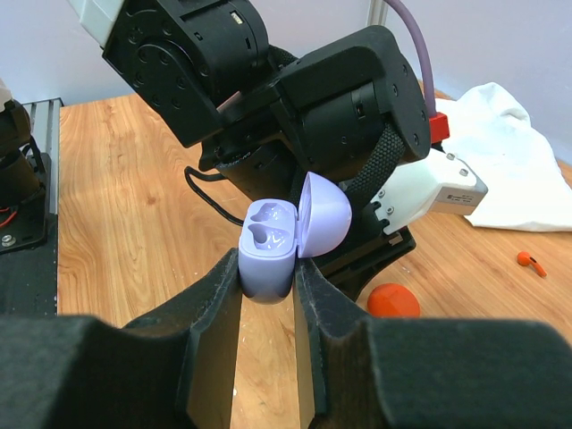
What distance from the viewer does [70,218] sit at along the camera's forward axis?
44.0 cm

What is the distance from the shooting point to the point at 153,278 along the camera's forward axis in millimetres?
375

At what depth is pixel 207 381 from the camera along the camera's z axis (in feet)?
0.235

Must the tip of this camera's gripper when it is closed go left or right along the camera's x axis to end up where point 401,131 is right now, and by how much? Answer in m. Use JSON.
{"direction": "right", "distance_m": 0.060}

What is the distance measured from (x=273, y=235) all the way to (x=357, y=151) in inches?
2.80

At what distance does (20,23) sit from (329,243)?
0.730 metres

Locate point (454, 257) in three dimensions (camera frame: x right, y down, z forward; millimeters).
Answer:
(196, 52, 396)

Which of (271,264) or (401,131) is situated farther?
(401,131)

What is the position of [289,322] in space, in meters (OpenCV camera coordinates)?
(0.006, 0.107, 0.339)

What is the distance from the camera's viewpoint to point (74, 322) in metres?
0.034

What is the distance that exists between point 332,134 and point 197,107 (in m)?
0.072

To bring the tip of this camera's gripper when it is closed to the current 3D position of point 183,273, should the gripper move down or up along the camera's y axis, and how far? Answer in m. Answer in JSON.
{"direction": "down", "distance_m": 0.047}

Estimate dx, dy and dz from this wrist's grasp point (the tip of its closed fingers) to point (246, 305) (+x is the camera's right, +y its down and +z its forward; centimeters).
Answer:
(-3.1, 7.5, 20.3)

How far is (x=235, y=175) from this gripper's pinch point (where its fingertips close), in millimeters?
75

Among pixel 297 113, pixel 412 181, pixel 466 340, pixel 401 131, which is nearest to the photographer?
pixel 466 340

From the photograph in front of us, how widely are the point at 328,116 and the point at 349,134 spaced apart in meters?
0.014

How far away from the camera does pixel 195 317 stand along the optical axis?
0.257 feet

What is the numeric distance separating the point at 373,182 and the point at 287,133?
51 mm

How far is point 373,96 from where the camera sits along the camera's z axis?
158 mm

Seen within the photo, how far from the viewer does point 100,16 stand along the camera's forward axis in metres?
0.174

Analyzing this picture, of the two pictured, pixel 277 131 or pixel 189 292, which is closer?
pixel 189 292

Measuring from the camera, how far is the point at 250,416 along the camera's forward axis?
278mm

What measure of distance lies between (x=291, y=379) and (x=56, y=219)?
1.168 feet

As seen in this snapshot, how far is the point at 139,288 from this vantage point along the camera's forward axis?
365mm

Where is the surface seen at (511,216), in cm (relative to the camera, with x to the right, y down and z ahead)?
(28.1, 0.6, 42.4)

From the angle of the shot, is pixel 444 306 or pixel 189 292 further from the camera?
pixel 444 306

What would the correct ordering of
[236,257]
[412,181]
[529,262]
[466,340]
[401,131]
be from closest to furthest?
[466,340], [236,257], [401,131], [412,181], [529,262]
